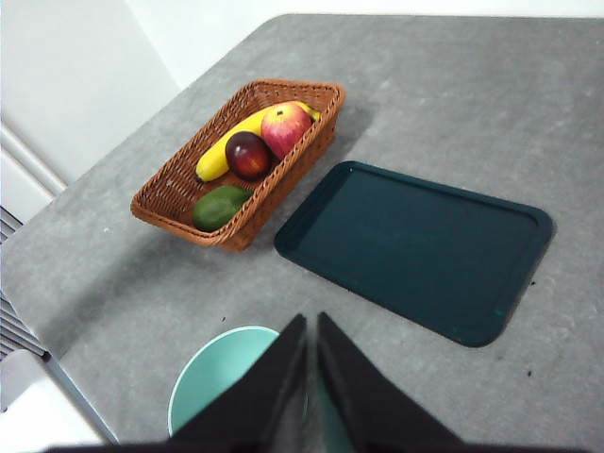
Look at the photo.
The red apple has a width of 6.7 cm.
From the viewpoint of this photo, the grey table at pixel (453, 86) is 60.1 cm away.
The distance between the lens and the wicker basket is 59.4 cm.
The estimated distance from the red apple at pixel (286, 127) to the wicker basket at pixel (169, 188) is 18.7 cm.
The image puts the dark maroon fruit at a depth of 55.5 cm.
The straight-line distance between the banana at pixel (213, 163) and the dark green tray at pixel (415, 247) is 30.2 cm.
